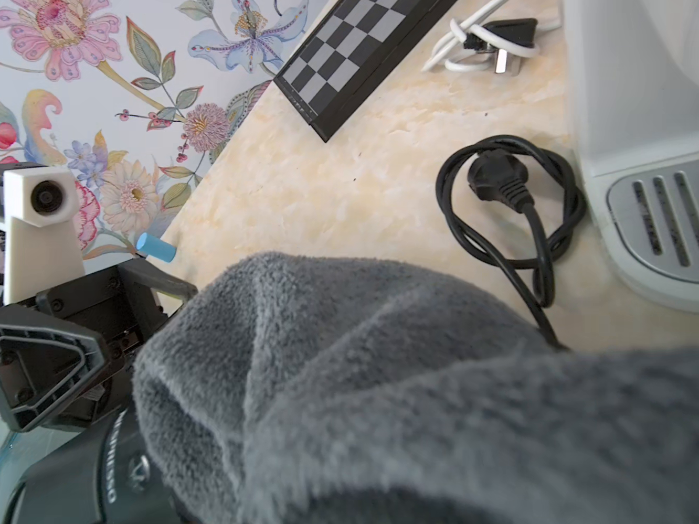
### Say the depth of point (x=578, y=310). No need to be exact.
around 0.26 m

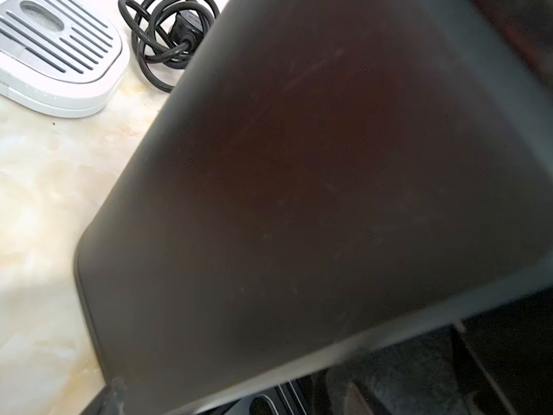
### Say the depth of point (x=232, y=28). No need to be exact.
around 0.09 m

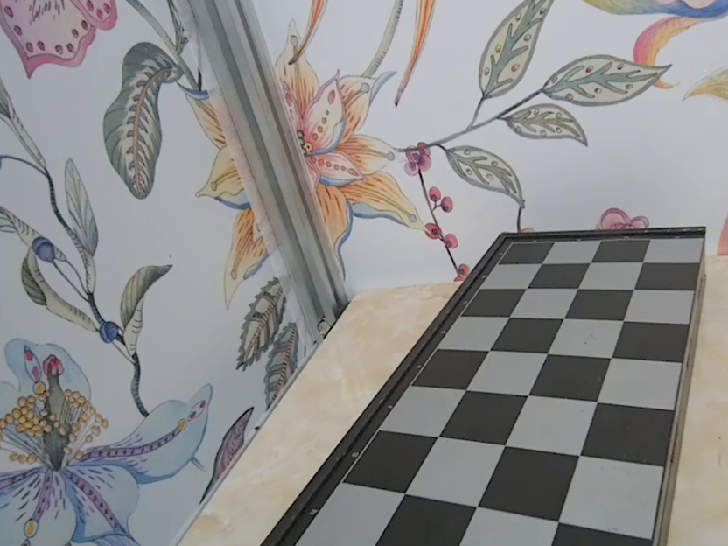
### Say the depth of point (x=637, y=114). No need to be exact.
around 0.43 m

